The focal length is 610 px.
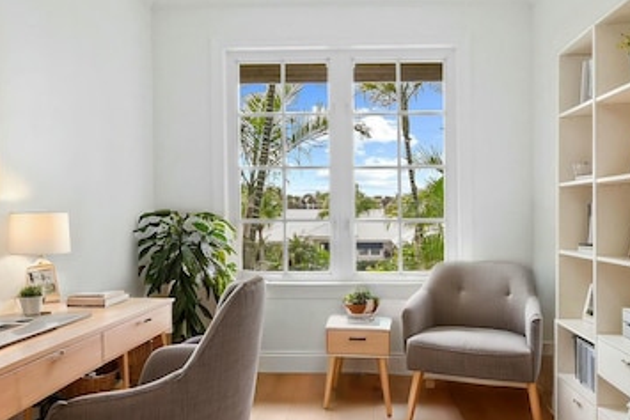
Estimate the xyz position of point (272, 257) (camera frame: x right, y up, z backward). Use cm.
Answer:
(-30, -34, -428)

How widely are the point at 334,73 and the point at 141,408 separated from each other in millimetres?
3044

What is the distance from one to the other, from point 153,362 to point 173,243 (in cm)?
156

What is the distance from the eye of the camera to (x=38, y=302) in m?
2.42

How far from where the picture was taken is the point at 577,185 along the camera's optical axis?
9.35 ft

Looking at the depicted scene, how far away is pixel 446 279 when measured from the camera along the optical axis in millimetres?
3741

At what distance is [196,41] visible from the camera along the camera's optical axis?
4181 mm

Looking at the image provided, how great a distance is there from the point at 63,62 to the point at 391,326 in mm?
2363

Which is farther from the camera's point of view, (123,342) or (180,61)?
(180,61)

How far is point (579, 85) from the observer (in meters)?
2.98

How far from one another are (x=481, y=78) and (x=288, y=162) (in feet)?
4.64

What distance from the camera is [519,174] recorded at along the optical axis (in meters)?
4.06

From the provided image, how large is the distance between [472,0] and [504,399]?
2558mm

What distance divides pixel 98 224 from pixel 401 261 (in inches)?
79.2

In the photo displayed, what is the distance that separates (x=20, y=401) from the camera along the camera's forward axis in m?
1.68

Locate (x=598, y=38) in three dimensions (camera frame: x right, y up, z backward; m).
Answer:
(1.17, 0.71, -2.55)

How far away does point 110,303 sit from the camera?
107 inches

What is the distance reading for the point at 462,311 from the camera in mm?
3686

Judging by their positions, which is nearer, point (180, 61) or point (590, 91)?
point (590, 91)

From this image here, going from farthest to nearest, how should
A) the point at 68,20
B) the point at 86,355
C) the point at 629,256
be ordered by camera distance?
the point at 68,20
the point at 629,256
the point at 86,355

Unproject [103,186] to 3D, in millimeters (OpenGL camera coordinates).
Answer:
(-1183, 128, -3414)

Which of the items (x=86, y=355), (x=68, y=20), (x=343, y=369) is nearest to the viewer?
(x=86, y=355)
